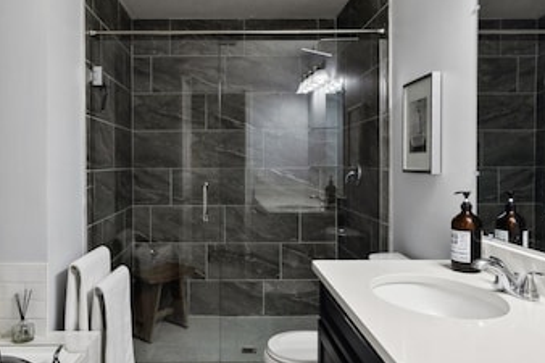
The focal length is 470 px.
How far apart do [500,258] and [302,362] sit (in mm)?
927

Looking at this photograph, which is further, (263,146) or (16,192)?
(263,146)

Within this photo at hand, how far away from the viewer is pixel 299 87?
3129mm

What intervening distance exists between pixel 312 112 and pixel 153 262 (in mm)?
1440

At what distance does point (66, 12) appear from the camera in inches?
84.9

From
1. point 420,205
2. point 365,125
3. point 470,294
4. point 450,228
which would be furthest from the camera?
point 365,125

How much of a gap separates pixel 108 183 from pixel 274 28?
175 centimetres

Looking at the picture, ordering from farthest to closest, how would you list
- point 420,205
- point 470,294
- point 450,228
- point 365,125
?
1. point 365,125
2. point 420,205
3. point 450,228
4. point 470,294

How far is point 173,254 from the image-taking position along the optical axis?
313cm

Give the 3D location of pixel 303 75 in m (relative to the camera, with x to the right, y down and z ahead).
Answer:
(0.19, -0.69, 3.11)

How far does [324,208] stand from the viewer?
3.21 meters

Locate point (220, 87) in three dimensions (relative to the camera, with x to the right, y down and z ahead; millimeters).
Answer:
(-357, -620, 3123)

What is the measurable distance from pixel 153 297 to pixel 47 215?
1.19 meters

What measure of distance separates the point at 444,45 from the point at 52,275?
6.14 feet

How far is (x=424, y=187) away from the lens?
208 cm

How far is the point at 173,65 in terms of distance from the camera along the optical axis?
10.1 feet

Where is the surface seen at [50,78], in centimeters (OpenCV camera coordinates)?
(-97, -45, 199)

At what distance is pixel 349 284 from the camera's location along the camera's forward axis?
4.67ft

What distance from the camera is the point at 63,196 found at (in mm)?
2128

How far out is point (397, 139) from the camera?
7.75 ft

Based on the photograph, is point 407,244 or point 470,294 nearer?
point 470,294

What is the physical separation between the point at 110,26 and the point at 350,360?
7.87ft
